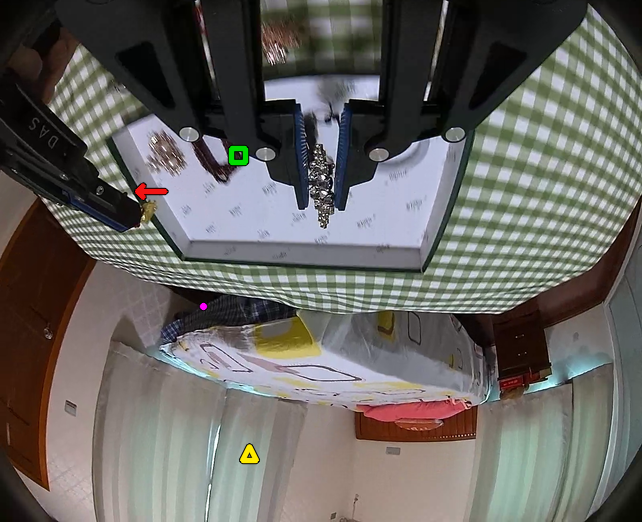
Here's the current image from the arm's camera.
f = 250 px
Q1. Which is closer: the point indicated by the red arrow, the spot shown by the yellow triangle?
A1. the point indicated by the red arrow

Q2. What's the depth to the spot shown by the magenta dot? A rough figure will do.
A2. ~1.09 meters

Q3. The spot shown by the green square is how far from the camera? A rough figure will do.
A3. ~0.21 meters

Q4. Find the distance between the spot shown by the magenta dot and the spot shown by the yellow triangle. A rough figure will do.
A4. ~1.25 meters

